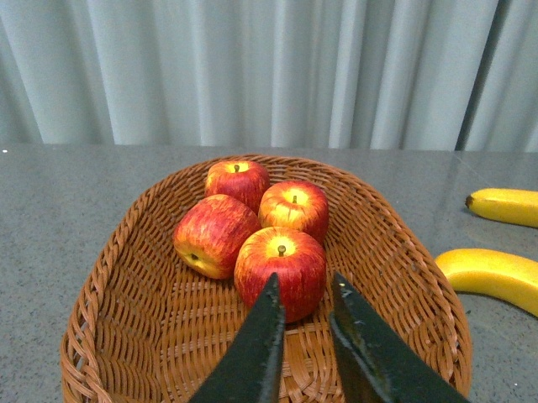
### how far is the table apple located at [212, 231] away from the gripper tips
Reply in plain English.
The distance separating the table apple located at [212, 231] from the fingertips is 17 cm.

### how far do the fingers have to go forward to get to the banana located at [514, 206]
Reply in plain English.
The along-axis distance from the fingertips to the banana located at [514, 206] works out to 26 cm.

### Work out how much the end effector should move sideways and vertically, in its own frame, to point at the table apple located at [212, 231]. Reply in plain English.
In the tool frame, pointing the fingers straight at the table apple located at [212, 231] calls for a shift of 5 cm to the left and 8 cm down.

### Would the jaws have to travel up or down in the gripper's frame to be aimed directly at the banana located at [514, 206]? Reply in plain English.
In gripper coordinates, pointing straight at the banana located at [514, 206] requires the gripper to move down.

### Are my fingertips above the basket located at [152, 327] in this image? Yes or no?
Yes.

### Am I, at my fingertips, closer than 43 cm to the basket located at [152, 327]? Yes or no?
Yes

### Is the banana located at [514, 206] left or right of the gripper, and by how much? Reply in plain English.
The lateral shift required before the jaws line up with the banana located at [514, 206] is 28 cm to the right.

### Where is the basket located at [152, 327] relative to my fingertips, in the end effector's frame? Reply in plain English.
In the gripper's own frame, the offset from the fingertips to the basket located at [152, 327] is 10 cm to the left, 13 cm down and 9 cm forward.

